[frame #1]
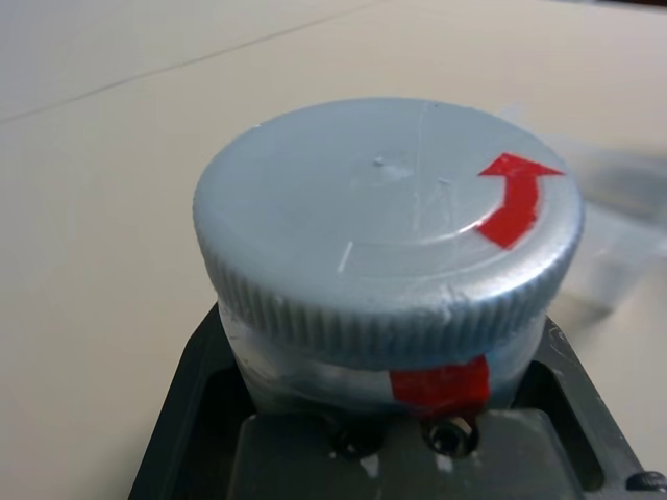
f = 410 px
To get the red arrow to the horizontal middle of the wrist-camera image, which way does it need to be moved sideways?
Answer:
left
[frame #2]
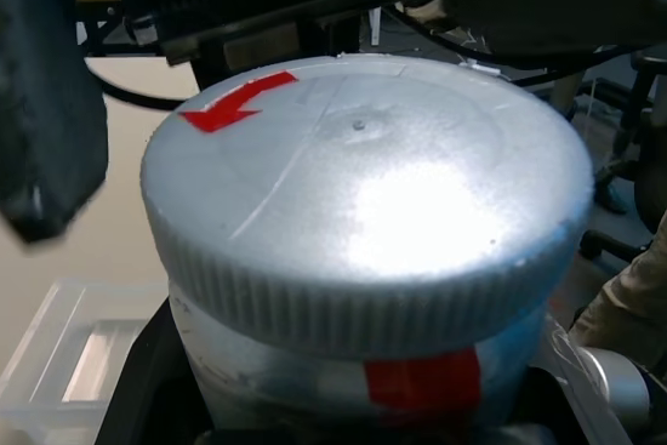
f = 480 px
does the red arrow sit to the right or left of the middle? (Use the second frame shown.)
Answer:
left
